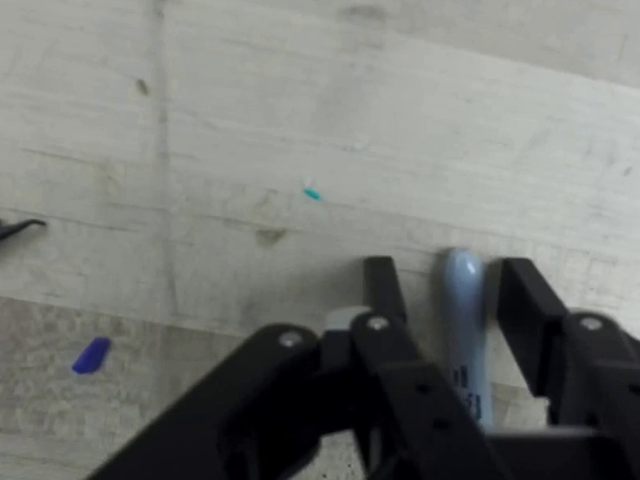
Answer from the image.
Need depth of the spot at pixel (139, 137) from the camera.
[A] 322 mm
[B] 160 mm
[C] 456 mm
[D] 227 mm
B
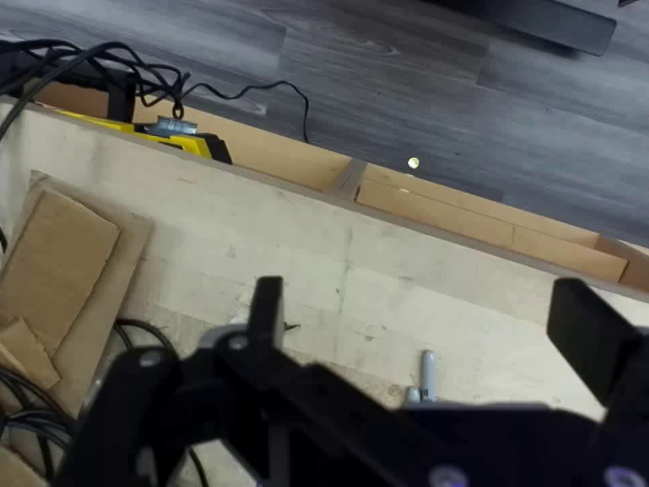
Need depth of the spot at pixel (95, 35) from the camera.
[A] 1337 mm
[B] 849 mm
A
